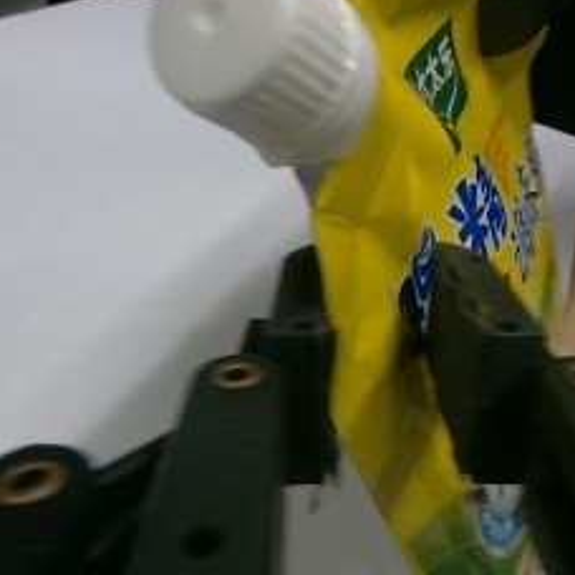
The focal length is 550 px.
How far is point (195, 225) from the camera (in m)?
0.301
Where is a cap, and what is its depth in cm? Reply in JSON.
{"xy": [263, 56], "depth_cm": 6.6}
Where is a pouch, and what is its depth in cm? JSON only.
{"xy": [452, 185], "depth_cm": 12.6}
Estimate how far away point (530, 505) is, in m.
0.077
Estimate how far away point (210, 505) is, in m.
0.052
